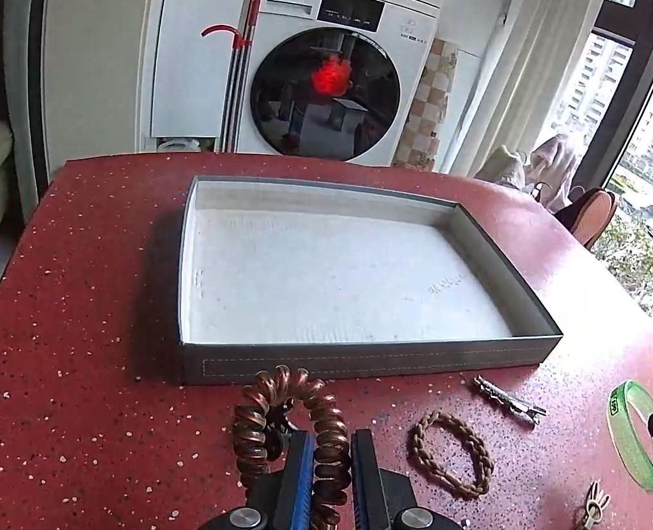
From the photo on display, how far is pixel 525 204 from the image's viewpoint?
0.630 meters

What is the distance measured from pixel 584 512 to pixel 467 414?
0.117m

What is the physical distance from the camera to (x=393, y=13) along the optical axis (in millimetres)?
1074

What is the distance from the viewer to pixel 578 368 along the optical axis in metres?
0.310

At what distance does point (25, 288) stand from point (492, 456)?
36.7 cm

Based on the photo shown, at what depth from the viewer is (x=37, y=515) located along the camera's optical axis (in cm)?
12.9

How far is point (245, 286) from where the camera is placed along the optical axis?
29.2 centimetres

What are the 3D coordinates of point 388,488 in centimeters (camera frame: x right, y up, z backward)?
(1.5, -5.2, -8.0)

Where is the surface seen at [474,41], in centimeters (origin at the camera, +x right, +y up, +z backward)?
(57.9, 94.1, -134.3)

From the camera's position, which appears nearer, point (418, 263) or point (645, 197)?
point (418, 263)

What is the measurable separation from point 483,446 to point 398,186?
0.380 m

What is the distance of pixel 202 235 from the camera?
33.6 centimetres

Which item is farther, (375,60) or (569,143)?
(375,60)

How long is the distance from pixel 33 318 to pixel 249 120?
1.100 m

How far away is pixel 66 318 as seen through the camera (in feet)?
0.773

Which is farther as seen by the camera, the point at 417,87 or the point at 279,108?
the point at 417,87

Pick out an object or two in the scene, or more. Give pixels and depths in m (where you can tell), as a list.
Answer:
- open grey tray (508, 343): 0.264 m
- red table (72, 478): 0.152 m
- braided bracelet (449, 452)
- green bangle (638, 447)
- small gold charm (591, 509): 0.187 m
- metal hair clip (510, 402): 0.251 m

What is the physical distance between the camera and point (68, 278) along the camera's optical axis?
0.877ft
